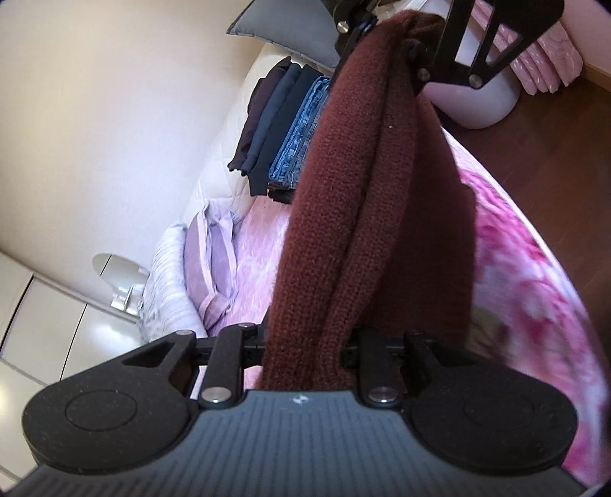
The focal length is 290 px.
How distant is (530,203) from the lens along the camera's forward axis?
0.620 m

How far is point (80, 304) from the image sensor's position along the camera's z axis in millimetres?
1746

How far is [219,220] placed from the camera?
1.134 meters

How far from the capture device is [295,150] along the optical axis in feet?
2.136

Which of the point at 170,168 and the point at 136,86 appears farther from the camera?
the point at 170,168

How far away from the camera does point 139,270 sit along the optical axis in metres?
1.710

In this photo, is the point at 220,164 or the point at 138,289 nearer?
the point at 220,164

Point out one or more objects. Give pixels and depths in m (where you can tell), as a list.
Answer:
- pink floral blanket (526, 275)
- dark red knitted sweater (343, 199)
- grey pillow (282, 27): 0.767 m

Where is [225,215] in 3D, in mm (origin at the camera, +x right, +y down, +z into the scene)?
(-306, -128, 1152)

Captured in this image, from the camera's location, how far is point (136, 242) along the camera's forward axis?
1.560 metres

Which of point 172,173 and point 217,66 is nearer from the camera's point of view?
point 217,66

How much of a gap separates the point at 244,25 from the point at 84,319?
2.195 m

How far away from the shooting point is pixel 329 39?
2.556 ft

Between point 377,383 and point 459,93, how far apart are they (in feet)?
3.098

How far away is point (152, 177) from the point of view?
1303 mm

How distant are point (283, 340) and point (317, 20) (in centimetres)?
105.0

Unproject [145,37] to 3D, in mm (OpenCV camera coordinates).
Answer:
(-662, -898, 846)

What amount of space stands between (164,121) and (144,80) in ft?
0.747
